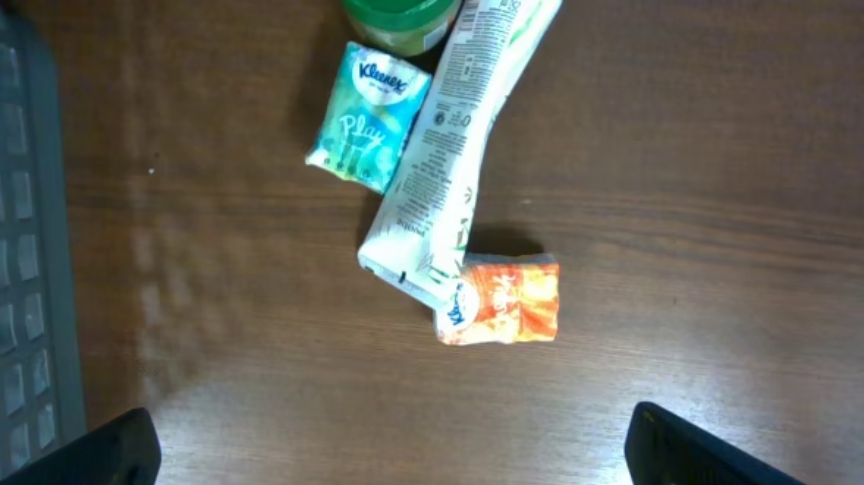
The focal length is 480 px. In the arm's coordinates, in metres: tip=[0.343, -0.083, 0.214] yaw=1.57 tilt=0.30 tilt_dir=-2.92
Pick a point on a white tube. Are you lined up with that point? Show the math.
White tube: pixel (412, 249)
Going straight down, the gripper lands at: (416, 271)
Offset right in the image ≈ -0.003 m
Offset up in the image ≈ 0.012 m
Image right, in the arm's axes = (cos(yaw), sin(yaw)) = (cos(1.57), sin(1.57)) = (0.001, 1.000)
Image up, in the arm's axes = (-sin(yaw), cos(yaw)) = (-1.000, 0.001)
Move = offset right × image right + offset up × image up = -0.003 × (0.001, 1.000) + 0.012 × (-1.000, 0.001) = (-0.012, -0.003) m
Goal = tip + move = (0.343, -0.083) + (-0.012, -0.003) = (0.331, -0.086) m
Distance to move = √((-0.012)² + (-0.003)²) = 0.012 m
Lined up (within 0.02 m)? 0.012 < 0.02, so yes
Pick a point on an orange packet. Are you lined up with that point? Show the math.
Orange packet: pixel (500, 309)
Going straight down, the gripper lands at: (416, 271)
Offset right in the image ≈ 0.052 m
Offset up in the image ≈ -0.025 m
Image right, in the arm's axes = (cos(yaw), sin(yaw)) = (cos(1.57), sin(1.57)) = (0.001, 1.000)
Image up, in the arm's axes = (-sin(yaw), cos(yaw)) = (-1.000, 0.001)
Move = offset right × image right + offset up × image up = 0.052 × (0.001, 1.000) + (-0.025) × (-1.000, 0.001) = (0.025, 0.052) m
Goal = tip + move = (0.343, -0.083) + (0.025, 0.052) = (0.368, -0.031) m
Distance to move = √(0.025² + 0.052²) = 0.058 m
Lined up (within 0.02 m)? 0.058 ≥ 0.02, so no
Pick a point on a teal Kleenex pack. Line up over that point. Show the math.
Teal Kleenex pack: pixel (380, 88)
Going straight down, the gripper lands at: (416, 271)
Offset right in the image ≈ -0.022 m
Offset up in the image ≈ 0.104 m
Image right, in the arm's axes = (cos(yaw), sin(yaw)) = (cos(1.57), sin(1.57)) = (0.001, 1.000)
Image up, in the arm's axes = (-sin(yaw), cos(yaw)) = (-1.000, 0.001)
Move = offset right × image right + offset up × image up = -0.022 × (0.001, 1.000) + 0.104 × (-1.000, 0.001) = (-0.104, -0.022) m
Goal = tip + move = (0.343, -0.083) + (-0.104, -0.022) = (0.239, -0.105) m
Distance to move = √((-0.104)² + (-0.022)²) = 0.106 m
Lined up already (within 0.02 m)? 0.106 ≥ 0.02, so no
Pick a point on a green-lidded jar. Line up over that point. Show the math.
Green-lidded jar: pixel (402, 24)
Going straight down, the gripper lands at: (416, 271)
Offset right in the image ≈ -0.008 m
Offset up in the image ≈ 0.125 m
Image right, in the arm's axes = (cos(yaw), sin(yaw)) = (cos(1.57), sin(1.57)) = (0.001, 1.000)
Image up, in the arm's axes = (-sin(yaw), cos(yaw)) = (-1.000, 0.001)
Move = offset right × image right + offset up × image up = -0.008 × (0.001, 1.000) + 0.125 × (-1.000, 0.001) = (-0.125, -0.008) m
Goal = tip + move = (0.343, -0.083) + (-0.125, -0.008) = (0.218, -0.091) m
Distance to move = √((-0.125)² + (-0.008)²) = 0.125 m
Lined up already (within 0.02 m)? 0.125 ≥ 0.02, so no
